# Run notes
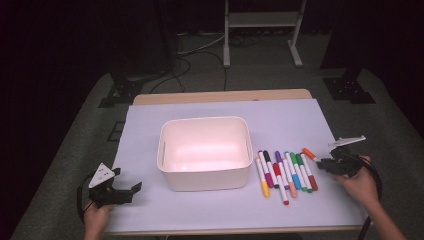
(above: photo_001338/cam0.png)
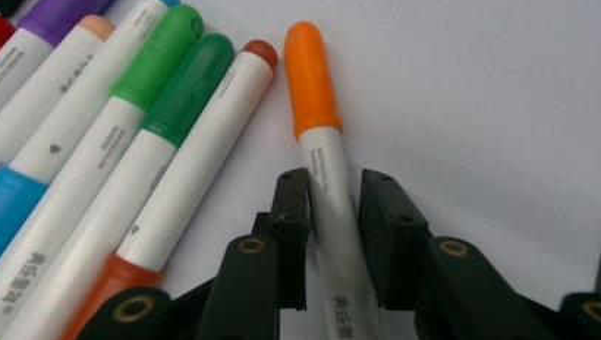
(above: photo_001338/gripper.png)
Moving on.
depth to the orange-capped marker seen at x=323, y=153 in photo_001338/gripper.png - 9.1 cm
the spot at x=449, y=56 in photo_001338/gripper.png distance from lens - 13.4 cm
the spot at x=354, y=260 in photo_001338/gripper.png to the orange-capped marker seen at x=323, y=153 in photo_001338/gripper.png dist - 3.0 cm
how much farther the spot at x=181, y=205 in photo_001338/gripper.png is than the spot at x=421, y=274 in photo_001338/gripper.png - 3.4 cm
